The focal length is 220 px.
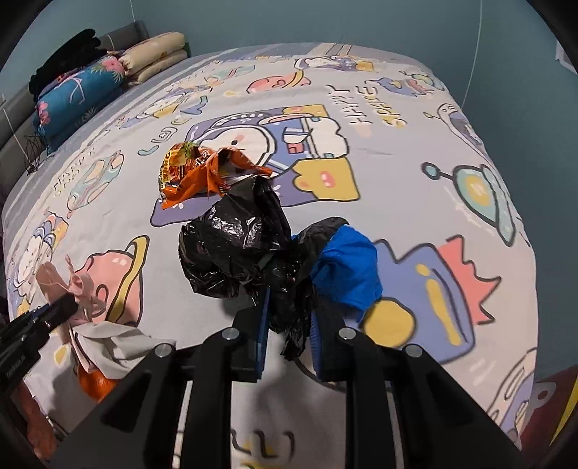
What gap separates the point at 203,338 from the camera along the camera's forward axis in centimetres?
15.3

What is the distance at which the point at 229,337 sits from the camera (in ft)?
0.244

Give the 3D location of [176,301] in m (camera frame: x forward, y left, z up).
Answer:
(0.173, 0.100, -0.059)

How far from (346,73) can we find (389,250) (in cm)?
55.3

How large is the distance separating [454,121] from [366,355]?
1.699ft

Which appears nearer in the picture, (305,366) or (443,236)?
(305,366)

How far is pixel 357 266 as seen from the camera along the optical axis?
135 mm

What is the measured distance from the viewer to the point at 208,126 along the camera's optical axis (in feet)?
1.162

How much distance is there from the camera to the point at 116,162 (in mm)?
339

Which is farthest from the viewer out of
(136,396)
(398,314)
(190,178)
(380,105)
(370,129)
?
(380,105)

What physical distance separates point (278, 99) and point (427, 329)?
446 mm

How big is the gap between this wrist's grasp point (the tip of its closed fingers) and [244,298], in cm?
6.0

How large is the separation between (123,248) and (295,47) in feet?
4.088

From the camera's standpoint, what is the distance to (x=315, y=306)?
9.9 centimetres

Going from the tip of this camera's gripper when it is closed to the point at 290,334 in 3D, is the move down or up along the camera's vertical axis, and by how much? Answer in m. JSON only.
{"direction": "down", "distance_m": 0.021}

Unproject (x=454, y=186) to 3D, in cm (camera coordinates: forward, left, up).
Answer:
(22.3, -21.4, 6.2)

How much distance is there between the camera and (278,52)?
783 mm

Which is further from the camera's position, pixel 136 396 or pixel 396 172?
pixel 396 172

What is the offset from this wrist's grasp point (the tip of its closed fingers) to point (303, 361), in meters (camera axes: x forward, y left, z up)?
(0.011, -0.010, -0.054)

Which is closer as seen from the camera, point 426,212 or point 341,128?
point 426,212

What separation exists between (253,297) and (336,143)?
0.246m

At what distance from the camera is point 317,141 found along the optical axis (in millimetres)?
287

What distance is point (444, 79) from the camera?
867 millimetres

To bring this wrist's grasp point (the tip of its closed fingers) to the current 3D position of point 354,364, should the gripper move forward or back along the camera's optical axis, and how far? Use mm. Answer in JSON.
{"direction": "back", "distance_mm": 68}

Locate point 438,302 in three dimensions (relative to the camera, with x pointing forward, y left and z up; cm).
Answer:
(15.2, -12.8, -5.8)

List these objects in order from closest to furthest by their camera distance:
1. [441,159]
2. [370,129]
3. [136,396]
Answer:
[136,396]
[441,159]
[370,129]

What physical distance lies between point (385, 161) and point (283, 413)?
0.287 meters
